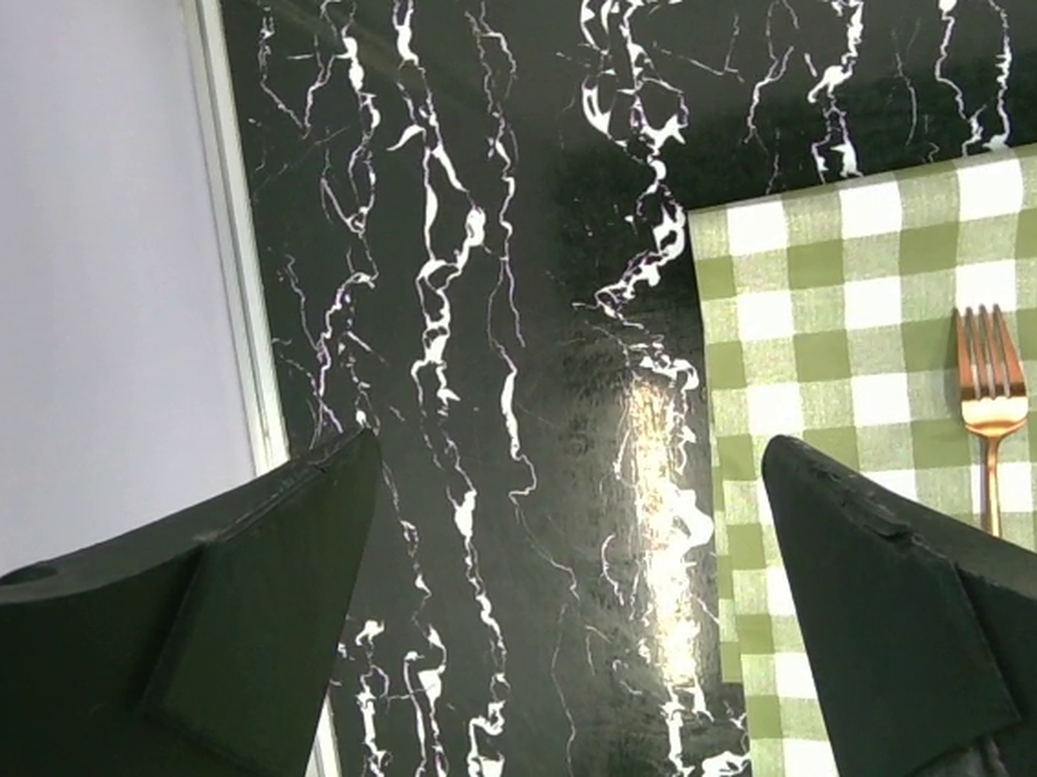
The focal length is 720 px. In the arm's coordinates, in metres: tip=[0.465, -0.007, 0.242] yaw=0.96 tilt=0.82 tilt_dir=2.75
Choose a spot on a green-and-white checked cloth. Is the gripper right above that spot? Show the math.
Green-and-white checked cloth: pixel (831, 287)
Where the gripper would land: (679, 369)
Gap right in the image ≈ 0.073 m
Gap up in the image ≈ 0.042 m
Image right, in the arm's axes = (cos(yaw), sin(yaw)) = (cos(0.96), sin(0.96)) = (0.574, 0.819)
Image up, in the arm's axes = (-sin(yaw), cos(yaw)) = (-0.819, 0.574)
Move = gap right × image right + gap up × image up = 0.073 × (0.574, 0.819) + 0.042 × (-0.819, 0.574) = (0.008, 0.084) m
Target = tip + move = (0.465, -0.007) + (0.008, 0.084) = (0.473, 0.077) m
Length of the move = √(0.008² + 0.084²) = 0.084 m
Lined up (within 0.02 m)? 0.084 ≥ 0.02, so no
